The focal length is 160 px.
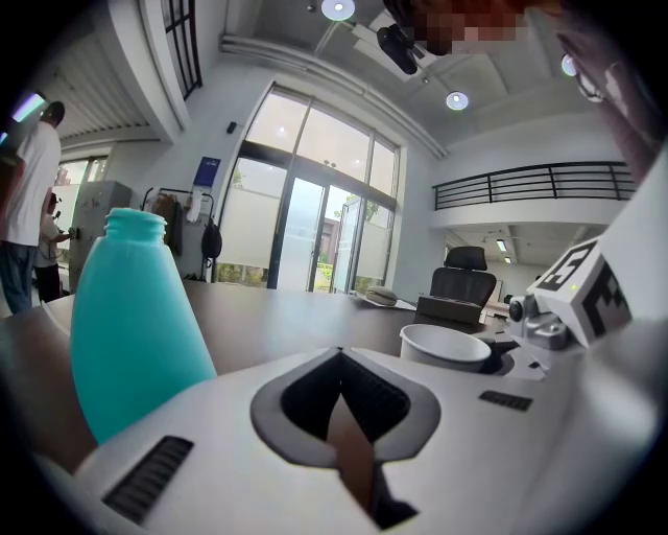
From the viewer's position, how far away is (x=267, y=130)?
2193 mm

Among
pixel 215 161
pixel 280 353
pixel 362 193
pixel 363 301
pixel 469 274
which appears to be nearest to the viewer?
pixel 280 353

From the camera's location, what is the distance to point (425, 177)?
3.64 metres

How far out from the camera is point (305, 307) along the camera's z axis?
43.1cm

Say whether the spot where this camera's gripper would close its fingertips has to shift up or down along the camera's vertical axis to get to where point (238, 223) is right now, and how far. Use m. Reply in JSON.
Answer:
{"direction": "up", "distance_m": 0.784}

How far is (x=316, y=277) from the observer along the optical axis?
316.8cm

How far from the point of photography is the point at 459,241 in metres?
4.65

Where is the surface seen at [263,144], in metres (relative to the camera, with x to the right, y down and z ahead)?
(-1.260, -2.141, 2.163)

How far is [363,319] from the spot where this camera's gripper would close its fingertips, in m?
0.31

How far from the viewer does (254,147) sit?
2.11 m

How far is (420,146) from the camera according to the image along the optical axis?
11.298 feet

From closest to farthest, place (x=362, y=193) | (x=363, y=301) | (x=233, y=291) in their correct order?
(x=233, y=291) → (x=363, y=301) → (x=362, y=193)

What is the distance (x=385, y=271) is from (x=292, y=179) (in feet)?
9.10

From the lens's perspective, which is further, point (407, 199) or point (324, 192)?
point (407, 199)

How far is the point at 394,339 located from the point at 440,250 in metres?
4.97

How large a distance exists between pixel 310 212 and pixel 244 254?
53.23 inches

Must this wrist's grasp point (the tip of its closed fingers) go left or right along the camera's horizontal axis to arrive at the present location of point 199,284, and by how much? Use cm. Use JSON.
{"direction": "left", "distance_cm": 47.7}

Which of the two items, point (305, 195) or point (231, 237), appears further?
point (305, 195)

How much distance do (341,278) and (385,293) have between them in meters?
2.71

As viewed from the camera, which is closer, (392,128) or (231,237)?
(231,237)

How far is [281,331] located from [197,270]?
7.662 ft

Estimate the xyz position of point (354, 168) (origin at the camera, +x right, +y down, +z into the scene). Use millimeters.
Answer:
(382, -2144, 3041)

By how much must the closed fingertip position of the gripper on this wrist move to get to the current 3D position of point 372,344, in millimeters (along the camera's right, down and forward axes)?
(55, 82, 152)

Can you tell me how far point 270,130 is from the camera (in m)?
2.22

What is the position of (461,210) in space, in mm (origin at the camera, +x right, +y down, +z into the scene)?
(2995, -1389, 3060)

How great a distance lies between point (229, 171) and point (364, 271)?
3096 millimetres

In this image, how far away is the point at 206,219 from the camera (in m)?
1.74
